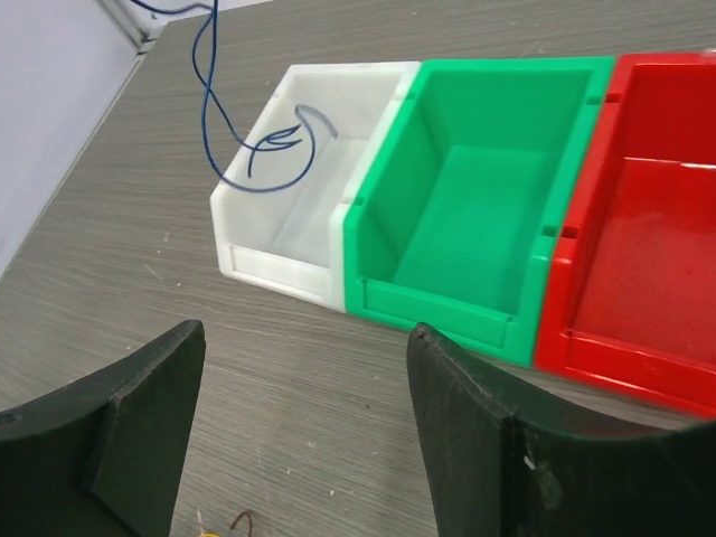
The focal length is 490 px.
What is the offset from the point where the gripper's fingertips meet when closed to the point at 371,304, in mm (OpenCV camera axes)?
(26, 4, 169)

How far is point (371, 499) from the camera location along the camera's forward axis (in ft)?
0.966

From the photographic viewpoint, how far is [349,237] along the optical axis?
305mm

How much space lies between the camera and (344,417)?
326 millimetres

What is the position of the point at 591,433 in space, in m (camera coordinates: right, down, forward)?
(0.031, 0.022, 0.066)

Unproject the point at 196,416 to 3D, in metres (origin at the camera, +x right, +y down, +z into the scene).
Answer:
(-0.126, 0.116, 0.365)

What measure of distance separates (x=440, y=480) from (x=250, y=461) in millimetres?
252

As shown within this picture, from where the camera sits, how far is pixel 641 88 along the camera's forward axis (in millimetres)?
295

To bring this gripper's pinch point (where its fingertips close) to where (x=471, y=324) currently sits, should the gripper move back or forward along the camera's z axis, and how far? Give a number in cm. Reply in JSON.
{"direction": "forward", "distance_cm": 13.7}

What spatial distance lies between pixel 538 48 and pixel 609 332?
0.260 metres

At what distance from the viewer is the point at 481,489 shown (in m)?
0.088

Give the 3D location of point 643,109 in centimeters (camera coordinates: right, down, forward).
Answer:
(17.0, -9.5, 30.6)

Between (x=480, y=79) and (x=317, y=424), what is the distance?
0.258 m

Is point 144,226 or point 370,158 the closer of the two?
point 370,158

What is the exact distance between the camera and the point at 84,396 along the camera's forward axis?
3.26 inches

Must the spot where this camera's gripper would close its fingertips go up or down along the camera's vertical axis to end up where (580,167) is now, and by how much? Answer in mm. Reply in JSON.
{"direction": "up", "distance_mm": 73}

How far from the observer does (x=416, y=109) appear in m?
0.336

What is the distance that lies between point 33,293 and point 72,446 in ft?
1.838

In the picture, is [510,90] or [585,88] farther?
[510,90]

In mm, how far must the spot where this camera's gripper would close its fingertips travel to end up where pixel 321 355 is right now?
211

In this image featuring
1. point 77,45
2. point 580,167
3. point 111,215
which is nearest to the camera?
point 580,167

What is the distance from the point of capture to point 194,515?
0.327 m

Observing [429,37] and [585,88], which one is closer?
[585,88]

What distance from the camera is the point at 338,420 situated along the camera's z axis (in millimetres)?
326

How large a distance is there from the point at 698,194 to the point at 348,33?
379mm

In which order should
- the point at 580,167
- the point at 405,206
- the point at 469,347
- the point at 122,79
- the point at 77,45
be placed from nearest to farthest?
1. the point at 580,167
2. the point at 469,347
3. the point at 405,206
4. the point at 77,45
5. the point at 122,79

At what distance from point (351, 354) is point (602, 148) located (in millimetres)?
199
